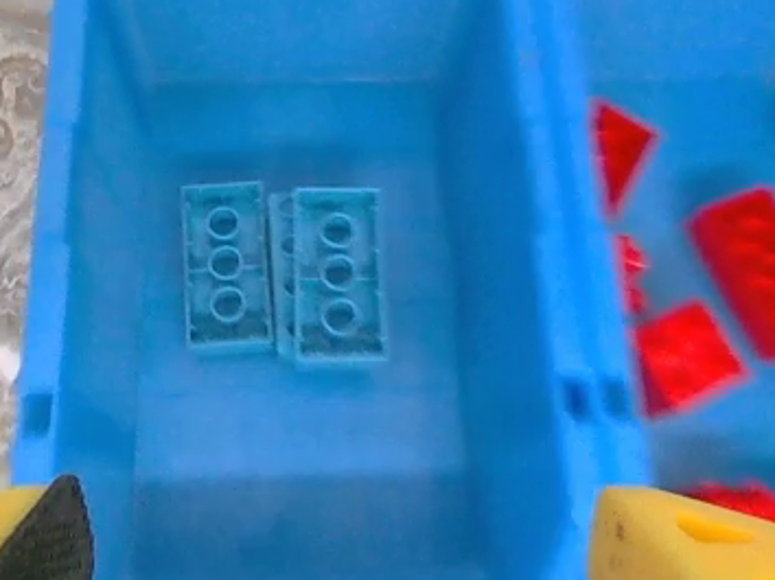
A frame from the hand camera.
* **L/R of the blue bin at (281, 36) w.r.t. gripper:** Left
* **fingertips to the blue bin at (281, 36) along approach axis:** 0.273 meters
